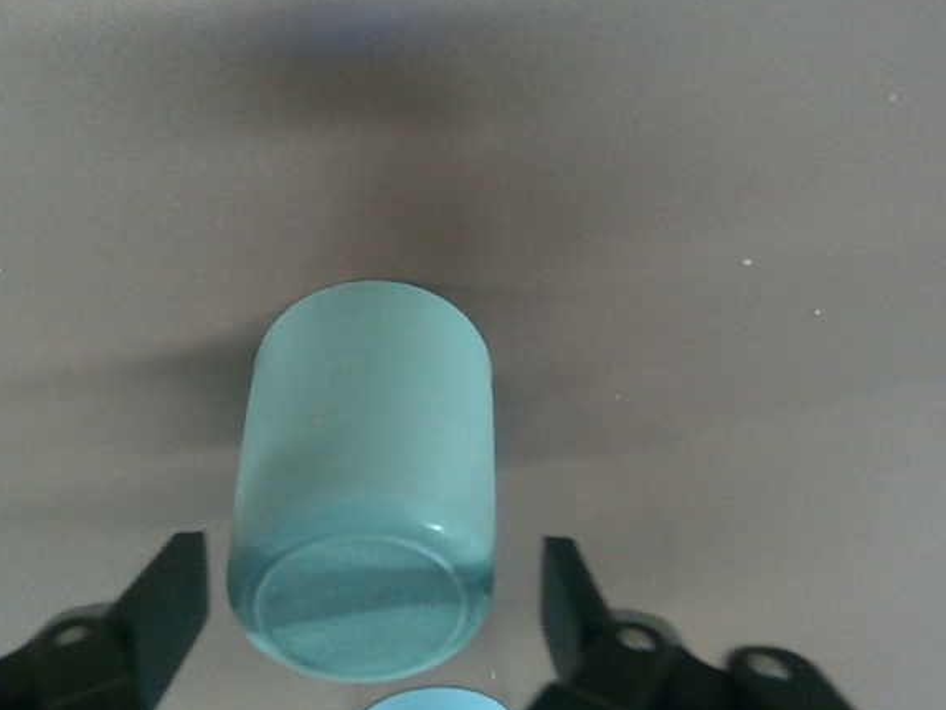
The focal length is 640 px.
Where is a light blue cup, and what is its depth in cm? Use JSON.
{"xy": [360, 570], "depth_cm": 12.6}
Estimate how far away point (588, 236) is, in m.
0.185
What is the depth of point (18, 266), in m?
0.181
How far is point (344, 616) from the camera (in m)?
0.133
